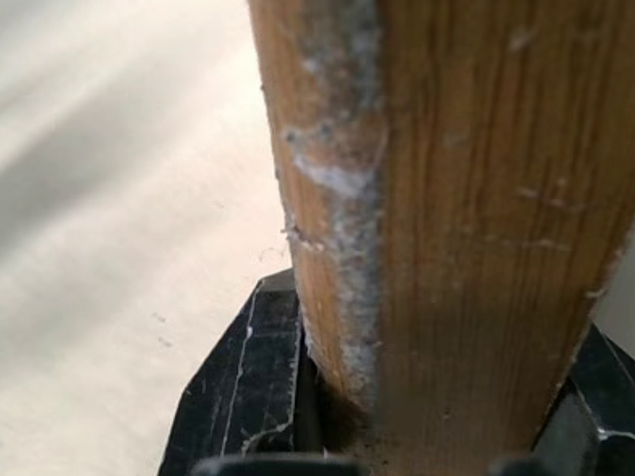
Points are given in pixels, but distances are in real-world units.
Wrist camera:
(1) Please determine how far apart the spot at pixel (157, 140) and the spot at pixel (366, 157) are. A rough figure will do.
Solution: 0.24 meters
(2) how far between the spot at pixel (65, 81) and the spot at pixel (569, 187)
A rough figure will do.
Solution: 0.34 meters
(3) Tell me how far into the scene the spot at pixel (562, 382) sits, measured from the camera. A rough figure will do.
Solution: 0.07 meters
